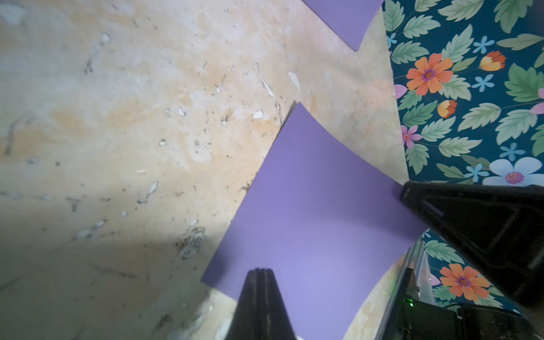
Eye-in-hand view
To center the gripper on the paper at (312, 212), go left or right?

right

If the end effector travels 10 cm straight along where it's pointed, does it stop short of the paper at (312, 212)? Answer yes or no.

No

